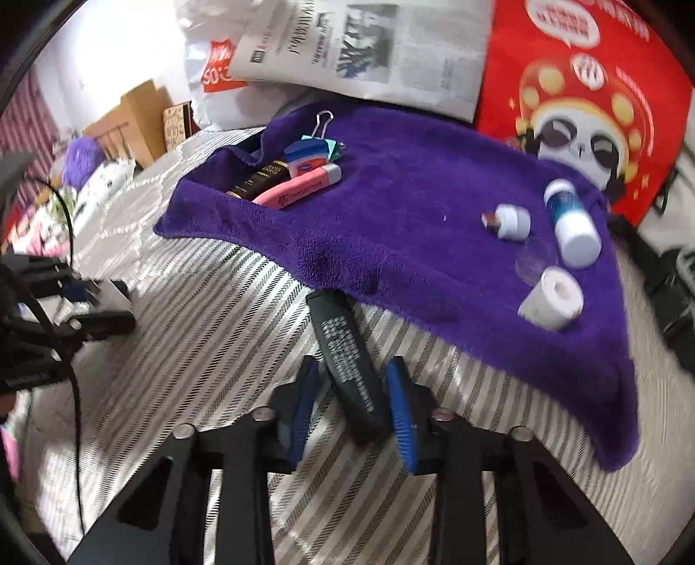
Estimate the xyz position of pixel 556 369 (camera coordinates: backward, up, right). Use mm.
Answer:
(-94, -35, 94)

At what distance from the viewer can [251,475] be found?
0.051m

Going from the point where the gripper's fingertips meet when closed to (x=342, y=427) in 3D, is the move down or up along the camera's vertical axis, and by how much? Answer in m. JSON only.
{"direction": "down", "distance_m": 0.024}

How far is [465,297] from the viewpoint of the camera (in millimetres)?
105

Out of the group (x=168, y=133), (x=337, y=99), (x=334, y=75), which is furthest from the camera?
(x=168, y=133)

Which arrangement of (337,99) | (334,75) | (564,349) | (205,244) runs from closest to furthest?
(564,349)
(205,244)
(334,75)
(337,99)

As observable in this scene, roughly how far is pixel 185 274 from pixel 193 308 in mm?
34

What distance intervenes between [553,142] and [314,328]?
277mm

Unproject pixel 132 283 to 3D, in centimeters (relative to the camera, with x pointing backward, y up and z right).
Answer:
(-16.4, 0.9, -18.0)

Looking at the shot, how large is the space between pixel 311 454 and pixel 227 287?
111 mm

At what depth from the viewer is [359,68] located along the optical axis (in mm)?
214

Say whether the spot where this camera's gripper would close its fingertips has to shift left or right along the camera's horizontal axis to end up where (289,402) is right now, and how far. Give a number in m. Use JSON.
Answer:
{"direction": "left", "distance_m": 0.022}

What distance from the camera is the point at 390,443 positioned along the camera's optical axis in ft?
0.347

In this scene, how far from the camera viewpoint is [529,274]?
0.151m

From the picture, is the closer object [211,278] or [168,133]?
[211,278]

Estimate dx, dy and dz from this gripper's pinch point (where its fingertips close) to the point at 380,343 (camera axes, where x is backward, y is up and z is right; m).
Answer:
(-0.005, 0.012, 0.013)

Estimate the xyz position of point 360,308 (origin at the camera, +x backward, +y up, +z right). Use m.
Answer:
(-0.144, -0.008, 0.004)

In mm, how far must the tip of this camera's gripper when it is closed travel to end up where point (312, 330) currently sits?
30

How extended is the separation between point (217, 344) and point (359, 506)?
11.1 centimetres

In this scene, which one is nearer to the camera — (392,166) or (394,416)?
(394,416)

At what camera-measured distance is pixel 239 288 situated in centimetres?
15.7

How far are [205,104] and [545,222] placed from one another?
0.460 m

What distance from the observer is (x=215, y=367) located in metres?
0.128

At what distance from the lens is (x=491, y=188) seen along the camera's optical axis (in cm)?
20.5

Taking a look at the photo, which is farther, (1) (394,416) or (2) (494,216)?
(2) (494,216)

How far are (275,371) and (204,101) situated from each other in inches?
15.84

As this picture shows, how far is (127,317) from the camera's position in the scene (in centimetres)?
13.3
